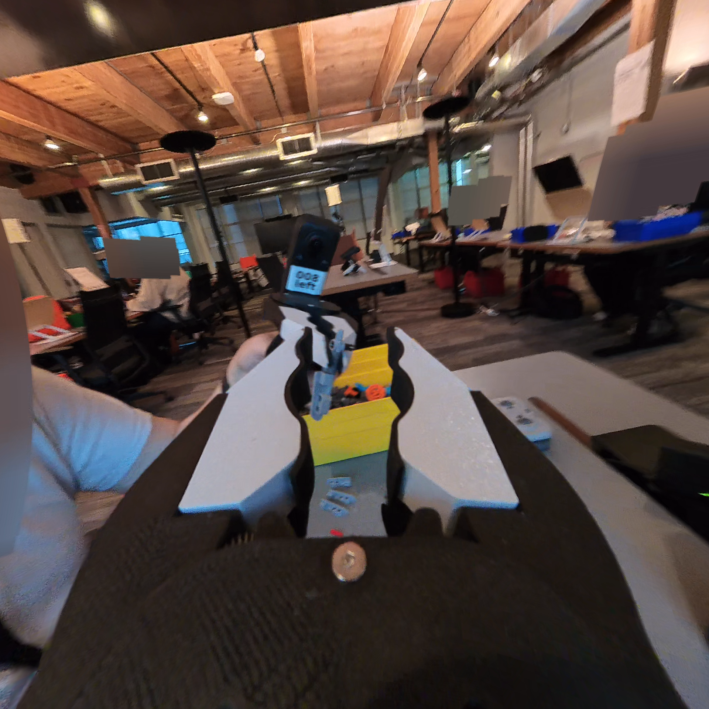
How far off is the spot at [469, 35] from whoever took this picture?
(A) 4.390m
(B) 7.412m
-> A
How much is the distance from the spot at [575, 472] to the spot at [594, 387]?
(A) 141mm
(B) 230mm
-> B
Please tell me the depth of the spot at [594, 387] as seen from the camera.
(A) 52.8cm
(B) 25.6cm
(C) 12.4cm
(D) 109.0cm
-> A
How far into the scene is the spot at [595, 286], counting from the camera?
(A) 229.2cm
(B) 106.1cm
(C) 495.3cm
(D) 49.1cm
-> A
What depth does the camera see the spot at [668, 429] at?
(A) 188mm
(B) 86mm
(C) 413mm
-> C
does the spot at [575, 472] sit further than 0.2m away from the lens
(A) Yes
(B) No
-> A
